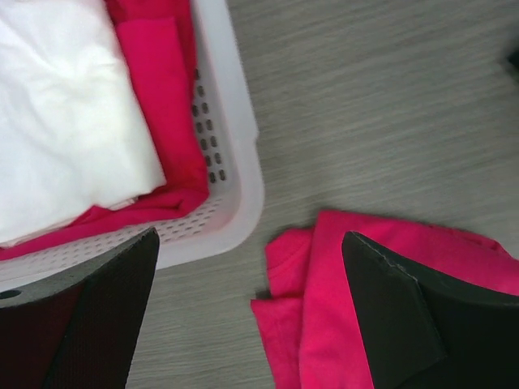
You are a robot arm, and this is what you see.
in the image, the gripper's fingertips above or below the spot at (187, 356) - above
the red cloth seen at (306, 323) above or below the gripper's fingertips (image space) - below
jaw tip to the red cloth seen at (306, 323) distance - 5.6 inches
